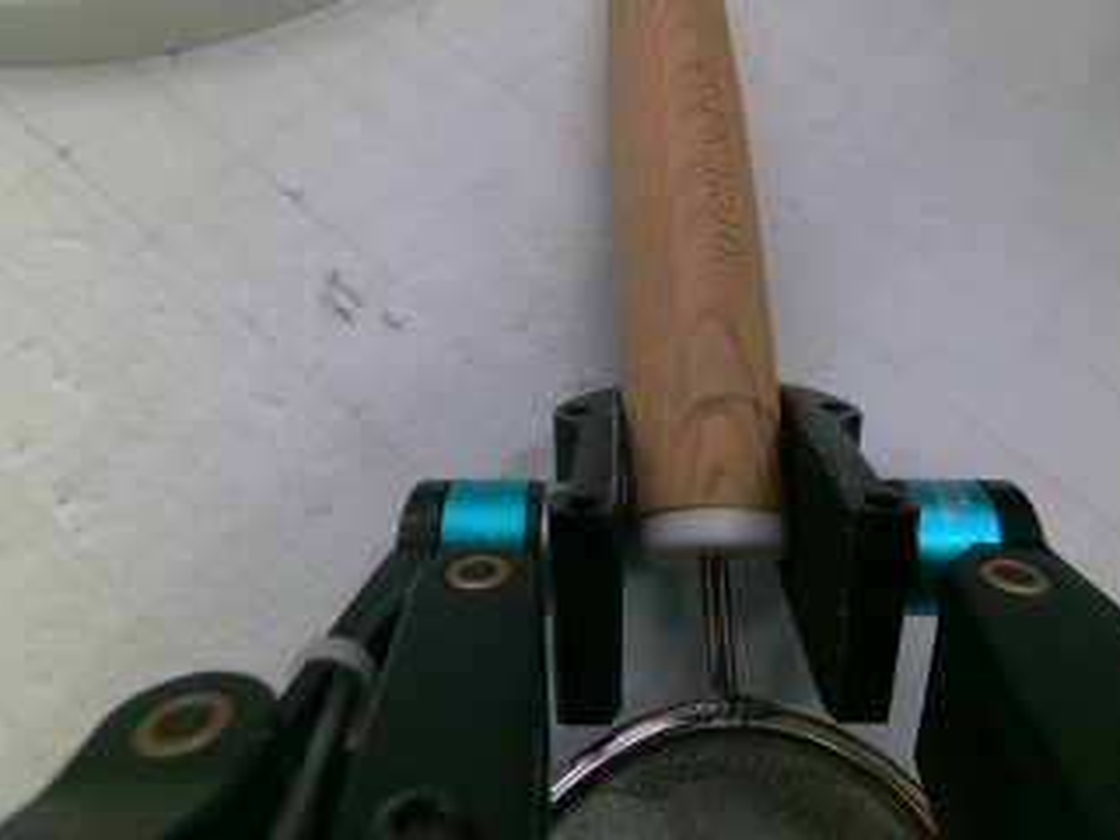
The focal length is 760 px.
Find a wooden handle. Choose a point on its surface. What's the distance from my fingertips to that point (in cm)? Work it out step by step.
Where the fingertips would meet: at (691, 470), depth ≈ 11.4 cm
Wooden handle: at (701, 397), depth ≈ 8.7 cm
Ahead = object depth - fingertip depth = 8.7 - 11.4 = -2.7 cm
Right of the fingertips ≈ -0.1 cm
Down from the fingertips ≈ -1.0 cm
Total distance = √(ahead² + right² + down²) = √((-2.7)² + (-0.1)² + (-1.0)²) = 2.9 cm
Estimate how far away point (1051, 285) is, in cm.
12.5
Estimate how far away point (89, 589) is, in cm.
10.6
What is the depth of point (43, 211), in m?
0.125
